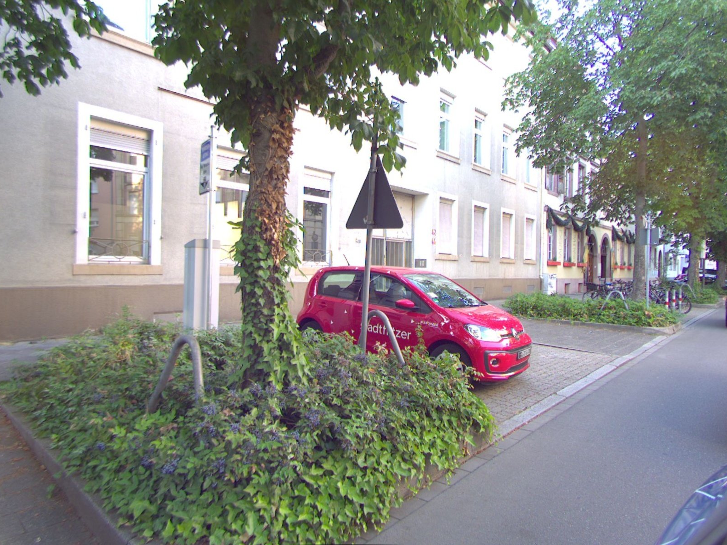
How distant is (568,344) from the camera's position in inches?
356

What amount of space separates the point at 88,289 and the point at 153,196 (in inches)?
78.6

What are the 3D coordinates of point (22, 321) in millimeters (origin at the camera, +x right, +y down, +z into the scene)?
(-5283, 729, 6810)

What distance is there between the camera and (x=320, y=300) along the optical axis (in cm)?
701

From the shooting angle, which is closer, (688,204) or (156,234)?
(156,234)

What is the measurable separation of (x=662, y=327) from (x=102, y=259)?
12.5m

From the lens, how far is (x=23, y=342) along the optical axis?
6.68m

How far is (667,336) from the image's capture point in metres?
10.7

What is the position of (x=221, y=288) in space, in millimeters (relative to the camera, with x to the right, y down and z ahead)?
(-2987, 320, 9388)

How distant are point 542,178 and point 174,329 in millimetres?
20993

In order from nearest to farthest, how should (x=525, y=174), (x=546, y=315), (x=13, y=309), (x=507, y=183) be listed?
1. (x=13, y=309)
2. (x=546, y=315)
3. (x=507, y=183)
4. (x=525, y=174)

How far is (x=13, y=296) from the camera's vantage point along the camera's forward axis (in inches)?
265

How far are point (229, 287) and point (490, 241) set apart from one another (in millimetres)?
12057

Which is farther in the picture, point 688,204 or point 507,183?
point 688,204

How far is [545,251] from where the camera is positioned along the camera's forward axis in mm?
22691

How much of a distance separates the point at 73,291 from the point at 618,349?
9833mm

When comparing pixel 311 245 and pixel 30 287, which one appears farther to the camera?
pixel 311 245

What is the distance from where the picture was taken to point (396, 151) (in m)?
3.24

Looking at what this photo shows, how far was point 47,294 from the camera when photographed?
706 cm

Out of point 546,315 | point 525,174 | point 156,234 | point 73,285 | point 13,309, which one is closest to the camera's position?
point 13,309

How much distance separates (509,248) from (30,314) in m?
17.8

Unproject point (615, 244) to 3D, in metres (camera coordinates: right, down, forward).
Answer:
(18.12, -1.98, 33.05)

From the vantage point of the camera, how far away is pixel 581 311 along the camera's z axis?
1288cm
